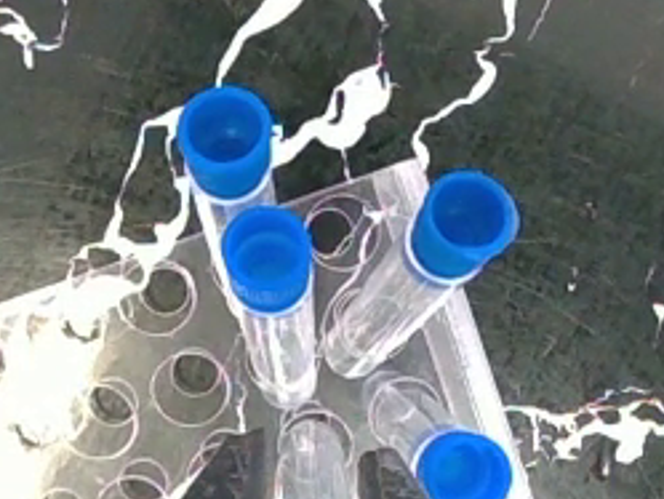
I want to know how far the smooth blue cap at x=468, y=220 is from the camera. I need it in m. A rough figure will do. 0.15
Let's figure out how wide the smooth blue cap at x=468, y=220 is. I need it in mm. 16
